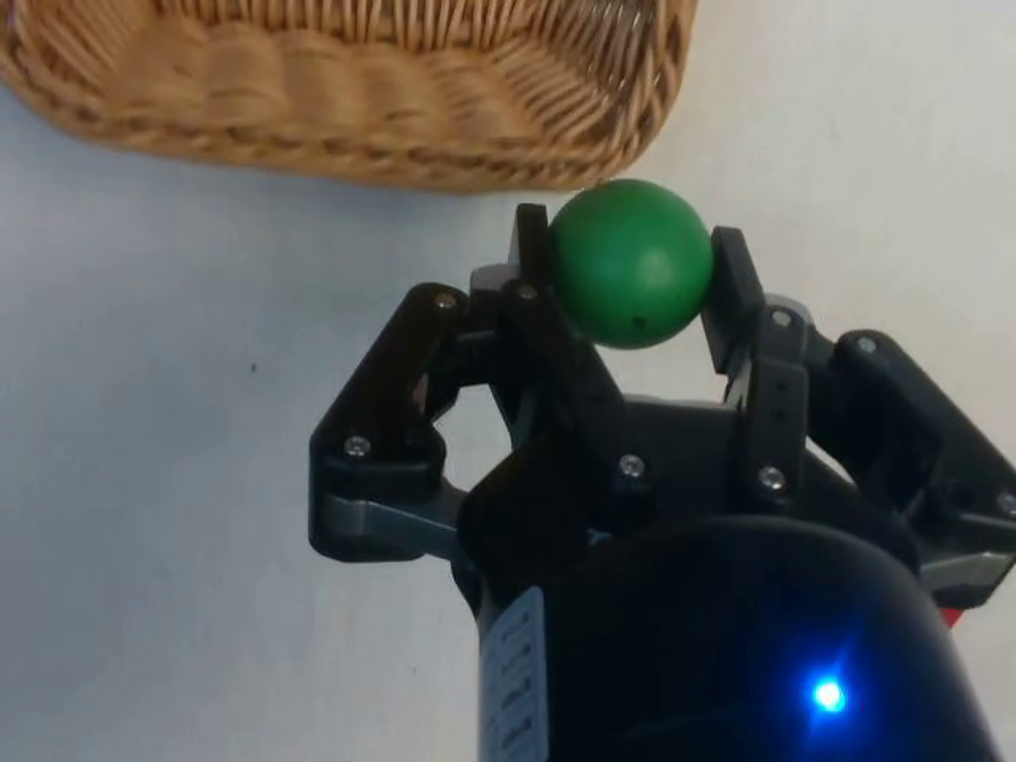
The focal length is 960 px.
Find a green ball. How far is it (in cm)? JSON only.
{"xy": [632, 257], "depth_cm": 20.9}
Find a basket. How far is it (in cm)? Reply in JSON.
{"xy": [464, 96], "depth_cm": 30.3}
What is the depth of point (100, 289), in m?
0.351
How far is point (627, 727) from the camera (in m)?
0.101
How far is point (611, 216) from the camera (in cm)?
21.3
